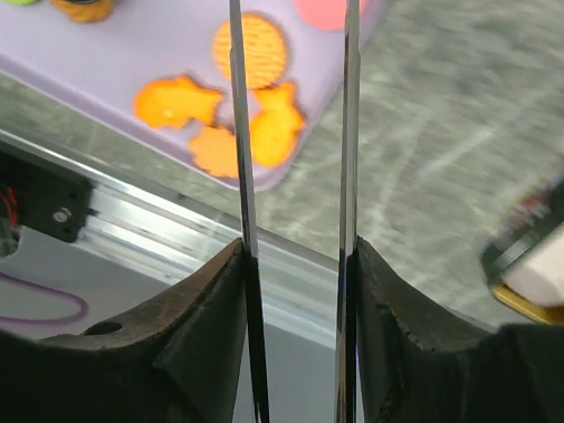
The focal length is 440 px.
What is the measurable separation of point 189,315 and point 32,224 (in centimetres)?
37.1

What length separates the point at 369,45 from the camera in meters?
0.280

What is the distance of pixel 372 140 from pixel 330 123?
0.033m

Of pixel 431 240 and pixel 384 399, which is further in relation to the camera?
pixel 431 240

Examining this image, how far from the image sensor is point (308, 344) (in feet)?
1.440

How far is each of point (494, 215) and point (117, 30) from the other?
305 mm

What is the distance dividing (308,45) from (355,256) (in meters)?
0.199

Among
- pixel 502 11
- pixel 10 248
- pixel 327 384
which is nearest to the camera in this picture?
pixel 502 11

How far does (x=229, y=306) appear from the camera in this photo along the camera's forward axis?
110 millimetres

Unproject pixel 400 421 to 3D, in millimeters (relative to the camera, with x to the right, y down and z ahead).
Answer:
(18, 31, 65)

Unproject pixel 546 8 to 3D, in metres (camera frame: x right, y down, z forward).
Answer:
(0.161, -0.124, 0.250)

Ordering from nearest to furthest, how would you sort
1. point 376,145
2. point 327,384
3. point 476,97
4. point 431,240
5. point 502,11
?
point 502,11 → point 476,97 → point 376,145 → point 431,240 → point 327,384

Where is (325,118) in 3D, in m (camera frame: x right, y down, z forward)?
(0.032, -0.067, 0.312)

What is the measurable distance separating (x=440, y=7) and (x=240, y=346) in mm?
239

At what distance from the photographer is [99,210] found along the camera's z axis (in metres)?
0.391

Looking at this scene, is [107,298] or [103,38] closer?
[103,38]

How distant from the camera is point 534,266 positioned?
0.339 metres

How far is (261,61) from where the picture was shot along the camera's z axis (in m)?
0.284

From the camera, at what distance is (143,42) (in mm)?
301

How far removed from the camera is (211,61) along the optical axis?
300 millimetres

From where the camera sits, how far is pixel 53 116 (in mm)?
350

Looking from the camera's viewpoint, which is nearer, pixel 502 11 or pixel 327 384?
pixel 502 11

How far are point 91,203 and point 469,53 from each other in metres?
0.322
